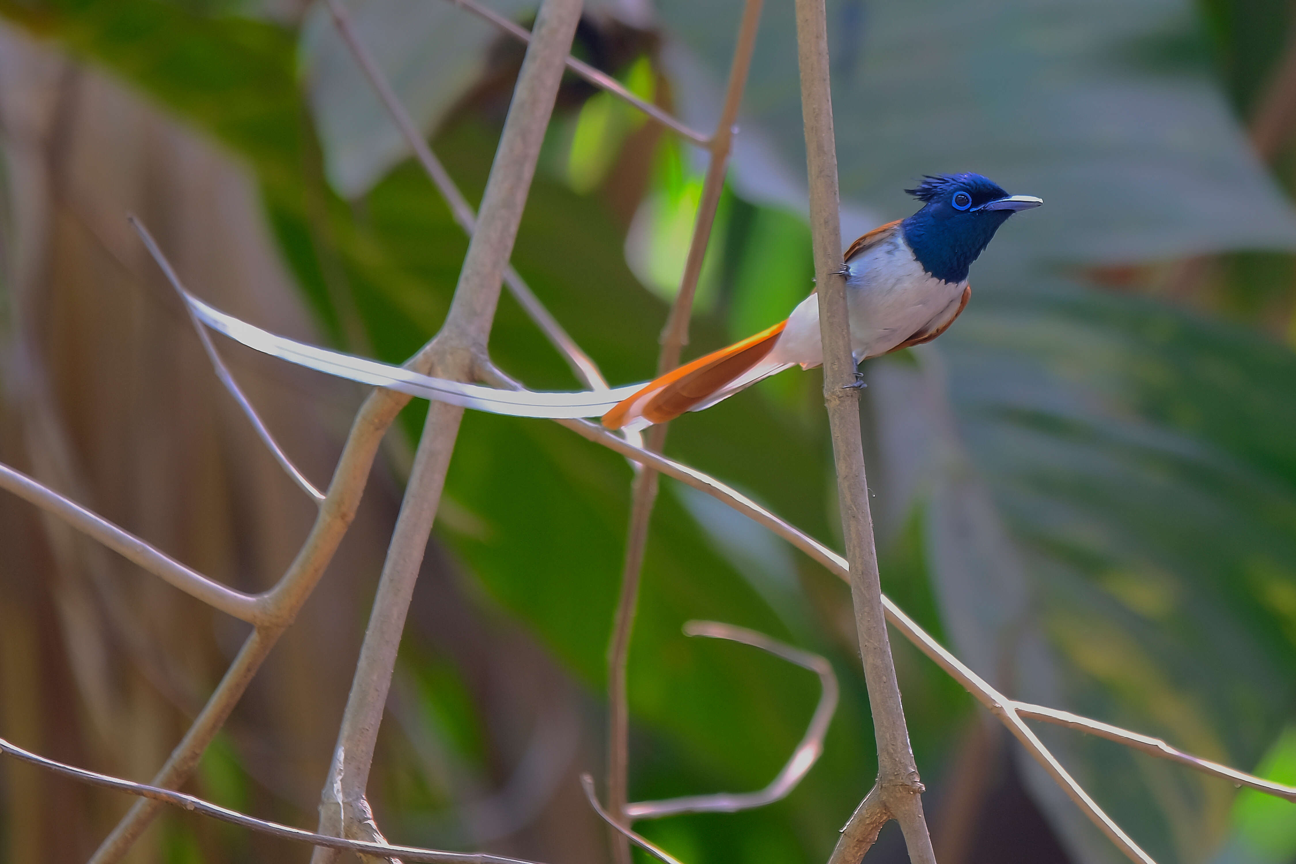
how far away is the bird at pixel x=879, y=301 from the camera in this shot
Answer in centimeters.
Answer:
62.3 cm
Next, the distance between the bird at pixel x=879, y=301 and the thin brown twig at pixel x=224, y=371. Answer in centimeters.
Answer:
26.9 cm
